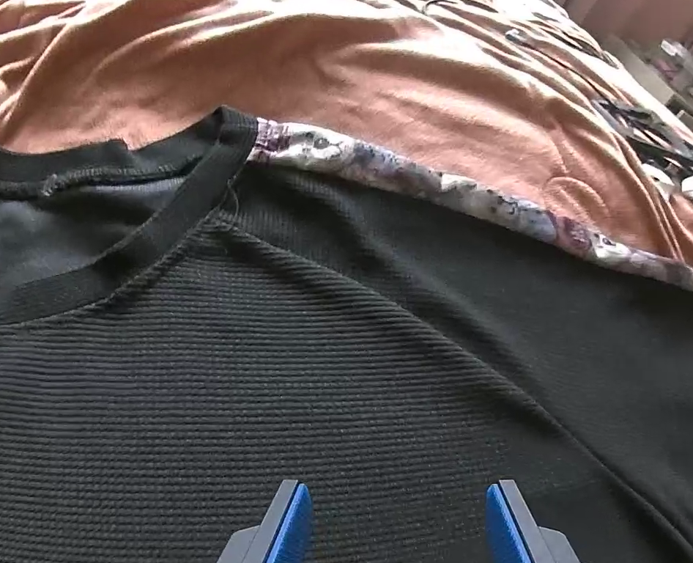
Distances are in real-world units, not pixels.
Q: Length of the straight line joining the spot at 492,245 and the spot at 231,196?
A: 12.5 cm
Q: Guess how far the spot at 145,255 is from the lens.
A: 16.6 cm
Q: Depth estimate for the spot at 466,228, please.
A: 21.5 cm
Q: dist the spot at 145,255 to the spot at 268,6?
A: 18.7 cm
Q: What's the 3D distance the spot at 338,429 to the spot at 601,553?
A: 11.3 cm
Q: At what distance from the camera does the spot at 231,196 appear?
A: 19.0 cm
Q: What's the distance to the spot at 268,6 from the camera position?
A: 24.8 cm
